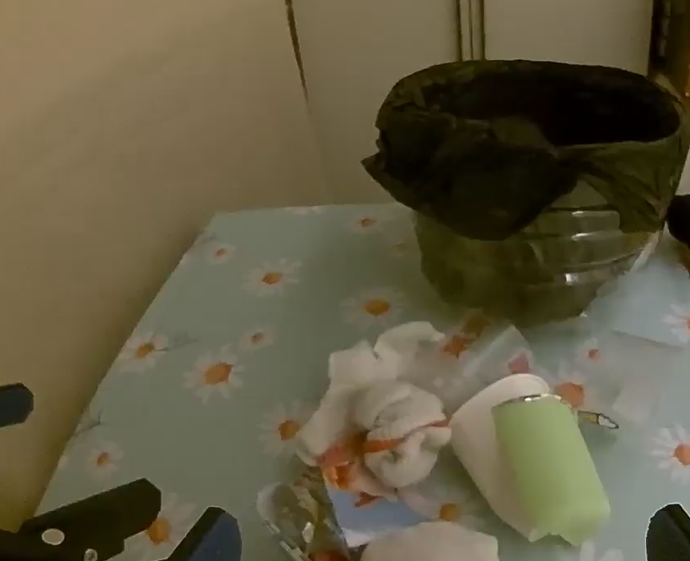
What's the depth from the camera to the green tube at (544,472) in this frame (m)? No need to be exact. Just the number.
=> 0.25
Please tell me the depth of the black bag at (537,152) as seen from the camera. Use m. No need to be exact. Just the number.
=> 0.28
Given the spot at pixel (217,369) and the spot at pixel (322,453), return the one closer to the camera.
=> spot at pixel (322,453)
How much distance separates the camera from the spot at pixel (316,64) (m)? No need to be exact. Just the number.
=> 1.43
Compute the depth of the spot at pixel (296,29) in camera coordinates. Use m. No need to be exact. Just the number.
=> 1.37
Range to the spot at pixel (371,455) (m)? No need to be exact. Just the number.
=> 0.29
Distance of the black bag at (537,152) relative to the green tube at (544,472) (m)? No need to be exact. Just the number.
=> 0.19
